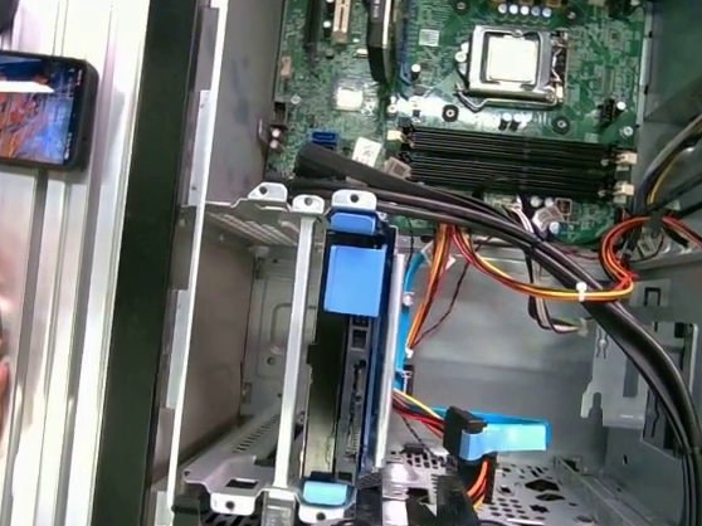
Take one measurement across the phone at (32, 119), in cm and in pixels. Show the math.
Actual size ≈ 7.9 cm
Edges: (27, 165), (40, 55)
Size in the image = sqrt((40 - 27)^2 + (165 - 55)^2) = 111 px
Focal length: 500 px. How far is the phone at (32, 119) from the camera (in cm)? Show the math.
Depth = focal length * actual size / size in the image = 500 * 7.9 / 111 = 35.6 cm
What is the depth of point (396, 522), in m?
0.19
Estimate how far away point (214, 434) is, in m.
0.28
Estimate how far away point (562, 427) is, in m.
0.34
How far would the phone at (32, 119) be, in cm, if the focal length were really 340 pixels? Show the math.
Depth = focal length * actual size / size in the image = 340 * 7.9 / 111 = 24.2 cm
